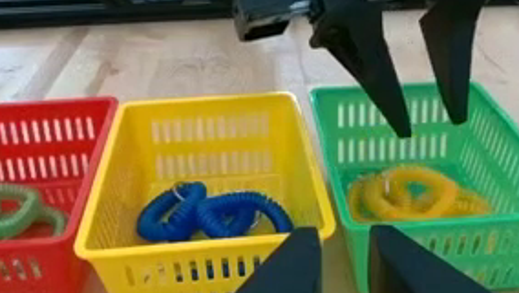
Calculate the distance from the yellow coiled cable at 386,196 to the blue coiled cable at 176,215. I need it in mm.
114
